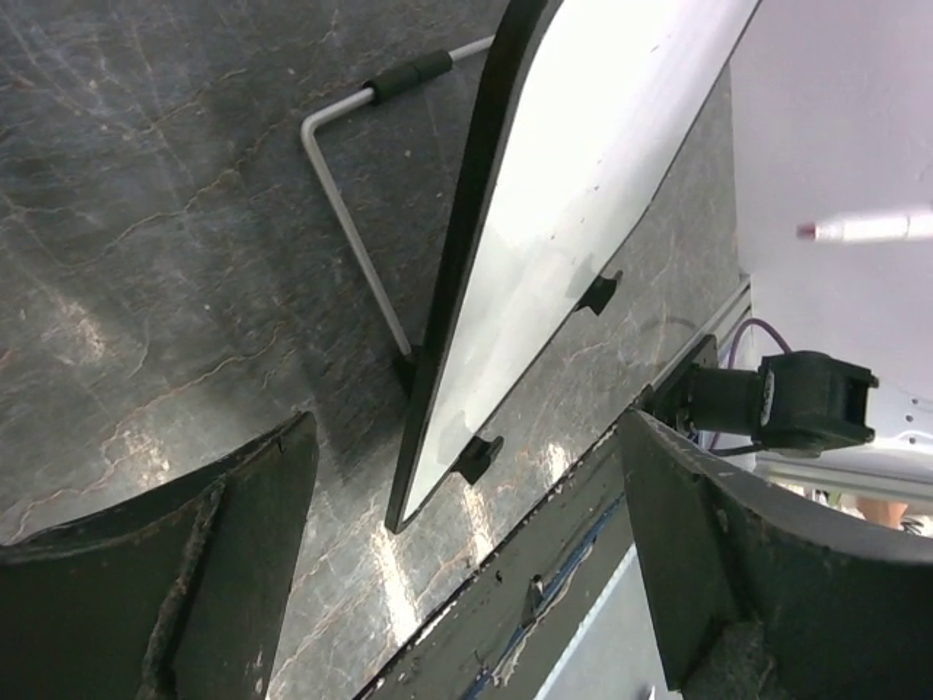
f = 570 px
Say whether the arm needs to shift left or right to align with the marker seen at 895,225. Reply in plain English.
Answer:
Right!
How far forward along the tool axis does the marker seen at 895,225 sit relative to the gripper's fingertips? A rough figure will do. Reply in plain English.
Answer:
0.07 metres or so.
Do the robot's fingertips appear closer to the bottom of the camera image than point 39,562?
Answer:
No.
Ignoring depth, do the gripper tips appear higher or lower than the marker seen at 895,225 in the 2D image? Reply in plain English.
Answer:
The gripper tips are lower in the 2D image.
